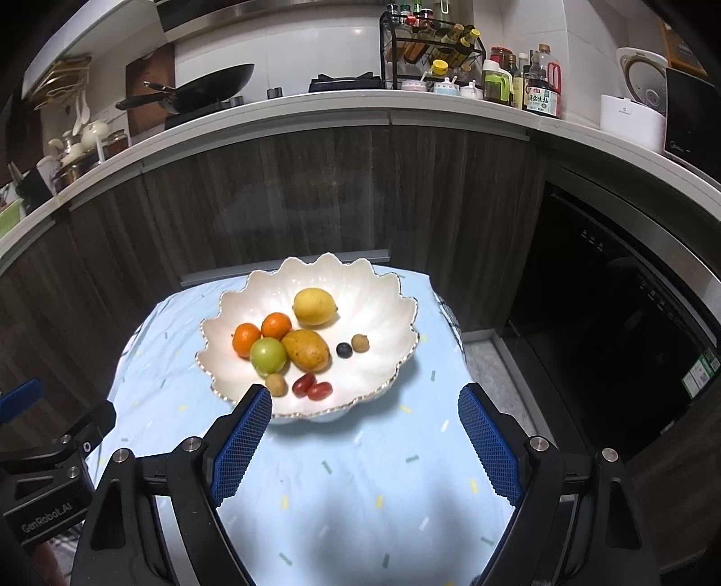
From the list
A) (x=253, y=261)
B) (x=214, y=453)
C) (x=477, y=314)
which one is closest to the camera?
(x=214, y=453)

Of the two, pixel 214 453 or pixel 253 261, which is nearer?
pixel 214 453

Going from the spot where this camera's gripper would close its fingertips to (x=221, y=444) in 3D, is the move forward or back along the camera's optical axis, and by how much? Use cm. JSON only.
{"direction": "back", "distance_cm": 5.9}

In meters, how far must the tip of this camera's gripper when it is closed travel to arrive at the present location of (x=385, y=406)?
0.20

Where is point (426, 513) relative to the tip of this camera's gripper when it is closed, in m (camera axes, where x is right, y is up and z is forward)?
(0.059, -0.159, 0.083)

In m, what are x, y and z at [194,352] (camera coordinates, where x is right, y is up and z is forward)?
(-0.270, -0.066, 0.381)

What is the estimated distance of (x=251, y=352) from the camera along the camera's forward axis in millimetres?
329

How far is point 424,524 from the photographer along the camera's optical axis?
0.20 m

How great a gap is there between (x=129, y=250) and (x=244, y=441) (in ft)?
2.68

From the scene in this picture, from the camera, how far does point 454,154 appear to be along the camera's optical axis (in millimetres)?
536

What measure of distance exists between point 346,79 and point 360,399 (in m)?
0.80

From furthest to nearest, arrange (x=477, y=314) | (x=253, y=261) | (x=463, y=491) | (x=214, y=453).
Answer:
(x=477, y=314) → (x=253, y=261) → (x=463, y=491) → (x=214, y=453)

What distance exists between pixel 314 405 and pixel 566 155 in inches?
28.25

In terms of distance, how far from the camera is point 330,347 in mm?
381

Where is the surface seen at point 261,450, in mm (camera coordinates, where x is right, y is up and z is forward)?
(-116, -157, 271)

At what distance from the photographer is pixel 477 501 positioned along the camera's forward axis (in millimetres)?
212

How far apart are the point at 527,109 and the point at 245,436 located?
903 millimetres

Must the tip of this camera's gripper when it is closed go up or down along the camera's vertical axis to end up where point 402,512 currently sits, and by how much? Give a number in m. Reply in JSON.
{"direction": "down", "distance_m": 0.158}

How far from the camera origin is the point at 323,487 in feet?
0.79

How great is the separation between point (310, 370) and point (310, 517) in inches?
7.00

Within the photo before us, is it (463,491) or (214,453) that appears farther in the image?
(463,491)

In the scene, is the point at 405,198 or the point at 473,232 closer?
the point at 405,198

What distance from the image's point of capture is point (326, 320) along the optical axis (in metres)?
0.40

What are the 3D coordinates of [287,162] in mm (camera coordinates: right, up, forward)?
(-164, 316, 516)

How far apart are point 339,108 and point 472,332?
81.6 cm

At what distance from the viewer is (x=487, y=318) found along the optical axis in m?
0.90

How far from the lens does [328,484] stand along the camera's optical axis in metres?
0.24
